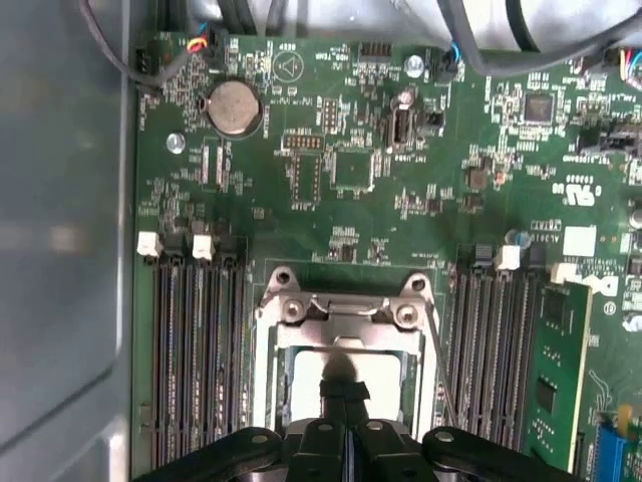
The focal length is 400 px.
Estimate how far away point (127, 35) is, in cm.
15.4
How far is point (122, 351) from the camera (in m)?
0.165
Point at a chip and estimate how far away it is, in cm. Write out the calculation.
Location: (538, 104)
Endpoints: (539, 93), (539, 124)
Size in the image = 124 − 93 = 31 px
True size ≈ 1.2 cm
Depth = focal length × true size ÷ size in the image = 400 × 1.2 ÷ 31 = 15.5 cm
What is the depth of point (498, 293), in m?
0.165
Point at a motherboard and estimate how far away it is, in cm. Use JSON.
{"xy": [333, 188], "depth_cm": 16.6}
